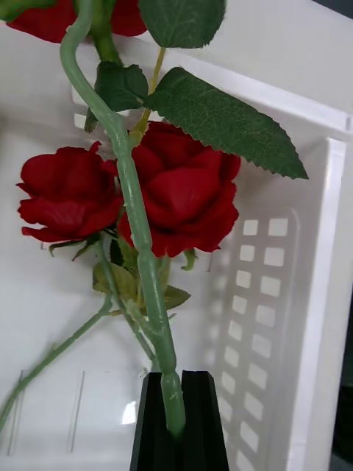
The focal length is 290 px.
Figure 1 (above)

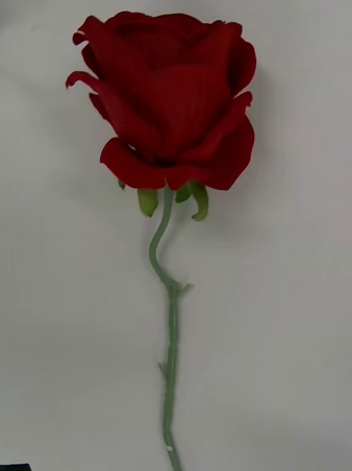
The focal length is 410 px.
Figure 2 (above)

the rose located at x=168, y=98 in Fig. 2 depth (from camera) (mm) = 167
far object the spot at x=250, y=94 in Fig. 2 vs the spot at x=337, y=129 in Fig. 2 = spot at x=337, y=129 in Fig. 2
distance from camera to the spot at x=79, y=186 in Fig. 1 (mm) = 188
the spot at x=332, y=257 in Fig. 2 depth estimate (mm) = 224
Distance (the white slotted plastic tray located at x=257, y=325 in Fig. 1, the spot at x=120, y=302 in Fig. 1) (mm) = 121
